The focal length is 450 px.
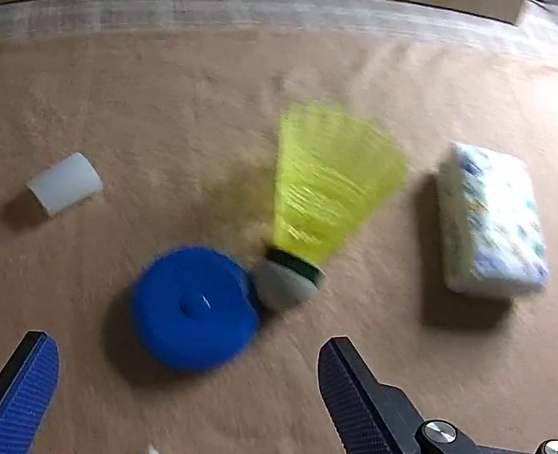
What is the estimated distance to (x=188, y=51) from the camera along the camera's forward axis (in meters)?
0.252

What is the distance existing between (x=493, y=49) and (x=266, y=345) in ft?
1.023

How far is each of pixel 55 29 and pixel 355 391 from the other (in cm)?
27.4

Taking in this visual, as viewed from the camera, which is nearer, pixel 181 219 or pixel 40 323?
pixel 40 323

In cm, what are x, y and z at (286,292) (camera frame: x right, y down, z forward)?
(0.4, 2.6, 17.9)

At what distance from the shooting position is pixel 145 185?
20.7 cm

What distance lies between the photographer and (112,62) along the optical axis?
0.778ft

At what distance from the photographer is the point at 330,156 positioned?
178 mm

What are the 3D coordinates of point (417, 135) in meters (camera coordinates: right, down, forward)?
(0.085, -0.054, 0.258)

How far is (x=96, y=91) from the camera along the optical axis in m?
0.226

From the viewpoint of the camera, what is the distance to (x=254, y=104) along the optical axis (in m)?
0.242

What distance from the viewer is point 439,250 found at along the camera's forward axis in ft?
0.745

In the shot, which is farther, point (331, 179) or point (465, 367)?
point (465, 367)

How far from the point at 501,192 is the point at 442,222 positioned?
37 mm

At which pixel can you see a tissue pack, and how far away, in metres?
(491, 224), 0.205 metres

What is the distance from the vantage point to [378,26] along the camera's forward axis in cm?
30.4

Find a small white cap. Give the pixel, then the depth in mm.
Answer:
[62, 181], 187 mm

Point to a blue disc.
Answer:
(194, 317)

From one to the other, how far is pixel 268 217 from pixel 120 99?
4.10 inches

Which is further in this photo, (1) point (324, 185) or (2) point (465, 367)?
(2) point (465, 367)

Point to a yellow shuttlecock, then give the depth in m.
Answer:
[323, 198], 0.181 m
